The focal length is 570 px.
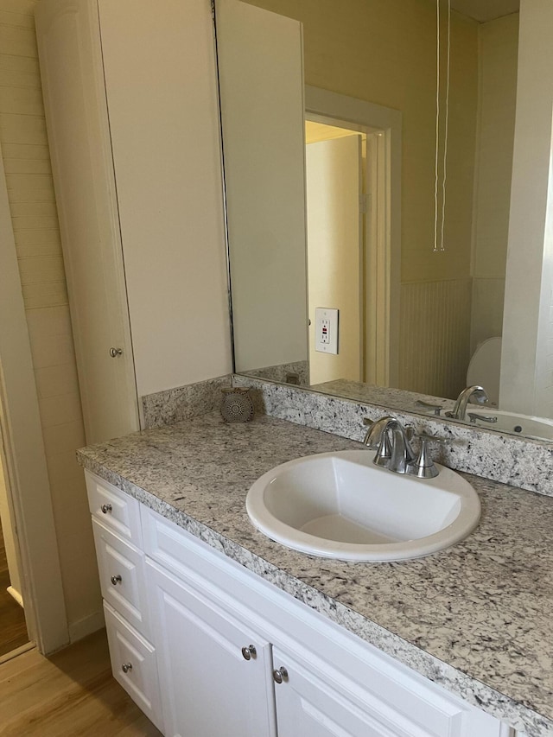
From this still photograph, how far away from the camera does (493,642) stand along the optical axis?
2.46 ft

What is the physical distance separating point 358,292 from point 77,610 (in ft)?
5.07

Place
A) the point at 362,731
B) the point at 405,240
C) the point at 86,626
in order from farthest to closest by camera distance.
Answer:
the point at 86,626 → the point at 405,240 → the point at 362,731

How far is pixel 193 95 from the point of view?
168 centimetres

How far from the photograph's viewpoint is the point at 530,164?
1127 mm

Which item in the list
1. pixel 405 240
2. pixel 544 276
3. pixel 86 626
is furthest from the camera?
pixel 86 626

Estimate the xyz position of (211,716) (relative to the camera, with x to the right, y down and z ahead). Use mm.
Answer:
(-149, 798, 1306)

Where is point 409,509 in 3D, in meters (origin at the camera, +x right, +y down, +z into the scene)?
(0.29, 0.30, 1.22)

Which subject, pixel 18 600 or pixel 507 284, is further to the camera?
pixel 18 600

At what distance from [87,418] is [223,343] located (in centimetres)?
53

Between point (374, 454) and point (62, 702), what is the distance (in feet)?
4.36

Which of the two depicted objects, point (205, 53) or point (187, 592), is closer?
point (187, 592)

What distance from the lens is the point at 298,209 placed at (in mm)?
1679

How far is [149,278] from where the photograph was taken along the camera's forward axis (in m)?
1.65

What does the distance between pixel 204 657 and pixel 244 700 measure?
14 cm

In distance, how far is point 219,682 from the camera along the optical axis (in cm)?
124

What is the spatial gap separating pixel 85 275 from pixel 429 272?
102 centimetres

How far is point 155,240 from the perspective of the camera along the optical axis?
1646 mm

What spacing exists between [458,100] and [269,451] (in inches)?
36.9

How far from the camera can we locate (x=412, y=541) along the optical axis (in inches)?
38.4

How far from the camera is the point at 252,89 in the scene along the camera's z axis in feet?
5.74

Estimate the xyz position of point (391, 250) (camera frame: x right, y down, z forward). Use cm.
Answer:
(29, -29, 141)
